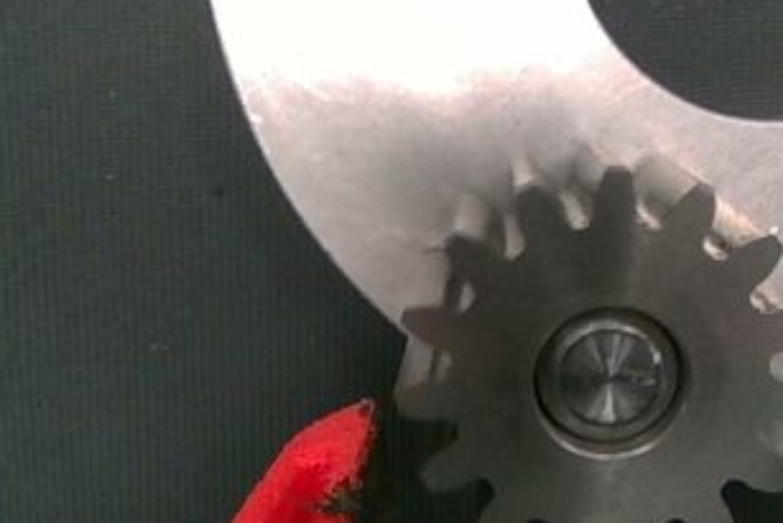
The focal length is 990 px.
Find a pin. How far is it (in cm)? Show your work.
Pixel: (608, 373)
Edges: (539, 376), (677, 376)
Size in the image = 677 − 539 = 138 px
Physical size ≈ 1.3 cm
Distance = focal length × physical size ÷ size in the image = 990 × 1.3 ÷ 138 = 9.3 cm
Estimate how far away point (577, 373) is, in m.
0.093
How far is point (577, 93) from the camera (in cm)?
12.0
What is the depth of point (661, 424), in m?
0.094
